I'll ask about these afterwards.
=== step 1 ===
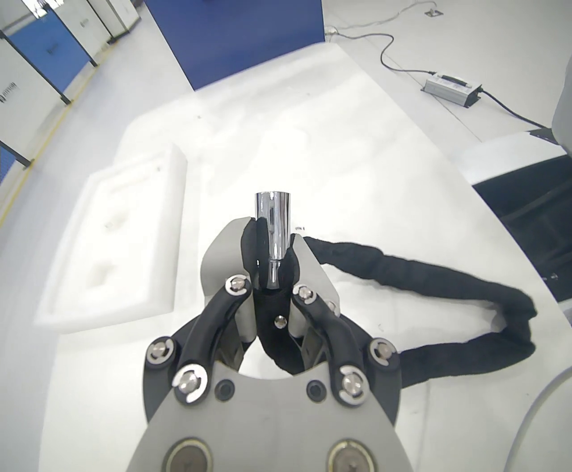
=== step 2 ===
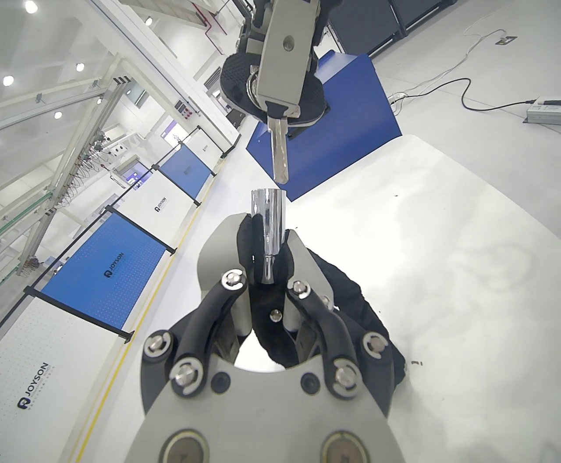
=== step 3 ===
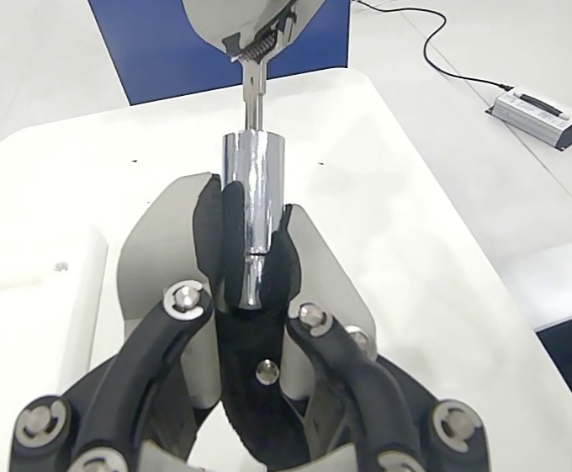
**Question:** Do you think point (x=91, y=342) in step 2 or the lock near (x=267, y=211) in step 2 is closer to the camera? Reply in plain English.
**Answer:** The lock near (x=267, y=211) in step 2 is the nearer one.

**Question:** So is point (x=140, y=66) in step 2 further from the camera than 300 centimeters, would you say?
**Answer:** Yes

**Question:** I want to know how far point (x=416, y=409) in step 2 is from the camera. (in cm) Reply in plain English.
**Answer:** Approximately 21.1 centimeters.

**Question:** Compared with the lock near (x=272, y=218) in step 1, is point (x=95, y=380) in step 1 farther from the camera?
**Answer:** Yes

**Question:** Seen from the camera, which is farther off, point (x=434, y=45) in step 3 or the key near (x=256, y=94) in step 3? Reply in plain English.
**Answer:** That's point (x=434, y=45) in step 3.

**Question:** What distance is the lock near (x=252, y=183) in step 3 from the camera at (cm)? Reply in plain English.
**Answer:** About 11.6 centimeters from the camera.

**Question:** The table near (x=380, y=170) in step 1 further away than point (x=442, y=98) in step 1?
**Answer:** No

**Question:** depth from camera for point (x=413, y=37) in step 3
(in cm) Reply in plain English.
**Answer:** Around 188.0 centimeters.

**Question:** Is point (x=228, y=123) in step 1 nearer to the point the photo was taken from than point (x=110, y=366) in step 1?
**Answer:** No

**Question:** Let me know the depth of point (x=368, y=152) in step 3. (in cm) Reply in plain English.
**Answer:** Maybe 51.3 centimeters.

